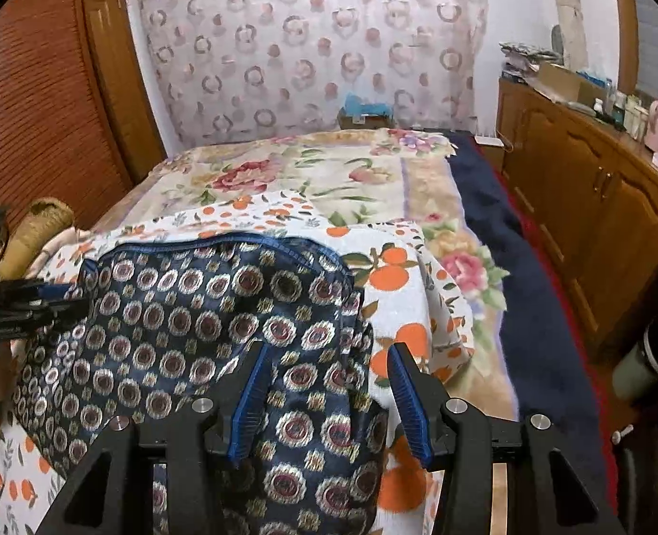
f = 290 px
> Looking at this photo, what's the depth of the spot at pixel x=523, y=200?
~133.8 centimetres
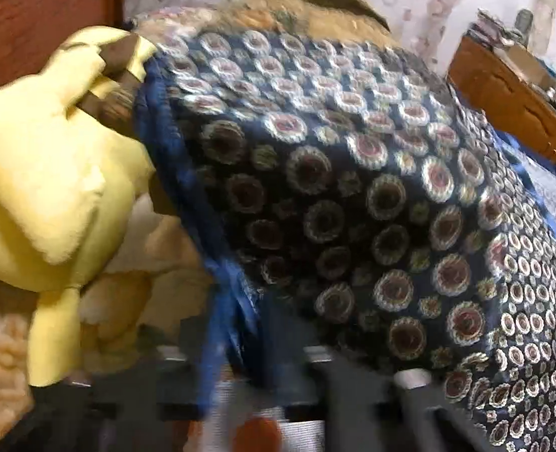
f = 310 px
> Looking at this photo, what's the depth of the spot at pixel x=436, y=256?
~9.8 centimetres
